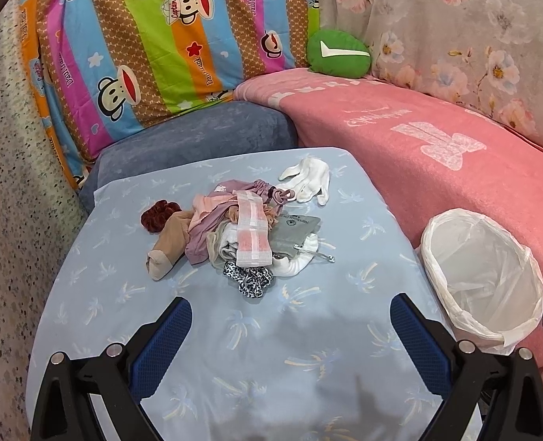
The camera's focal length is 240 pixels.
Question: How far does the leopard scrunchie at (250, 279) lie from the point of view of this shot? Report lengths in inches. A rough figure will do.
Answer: 11 in.

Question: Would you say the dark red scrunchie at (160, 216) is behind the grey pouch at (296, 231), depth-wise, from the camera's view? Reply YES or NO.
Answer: YES.

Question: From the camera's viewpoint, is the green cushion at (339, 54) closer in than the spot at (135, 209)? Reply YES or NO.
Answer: NO.

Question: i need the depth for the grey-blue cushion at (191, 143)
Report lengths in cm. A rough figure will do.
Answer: 72 cm.

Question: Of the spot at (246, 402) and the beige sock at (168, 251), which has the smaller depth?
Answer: The spot at (246, 402).

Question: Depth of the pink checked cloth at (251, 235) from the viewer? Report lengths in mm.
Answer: 283 mm.

